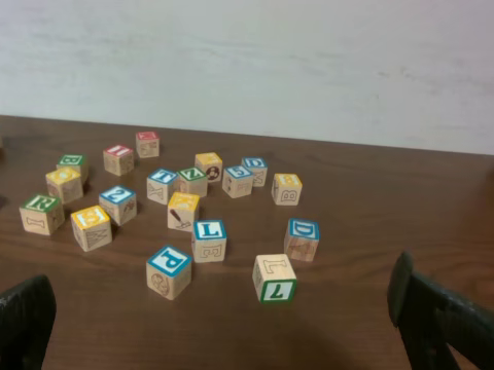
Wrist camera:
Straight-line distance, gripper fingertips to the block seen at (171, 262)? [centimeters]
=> 19.8 cm
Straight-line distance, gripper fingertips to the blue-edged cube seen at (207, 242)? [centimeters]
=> 22.5 cm
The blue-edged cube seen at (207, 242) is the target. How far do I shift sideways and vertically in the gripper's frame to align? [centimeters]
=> left by 1.2 cm, down by 11.2 cm
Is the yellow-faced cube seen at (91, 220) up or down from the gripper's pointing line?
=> down
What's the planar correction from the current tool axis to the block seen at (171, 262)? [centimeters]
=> left by 4.2 cm, down by 10.9 cm
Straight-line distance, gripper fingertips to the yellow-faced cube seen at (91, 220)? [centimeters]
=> 26.7 cm
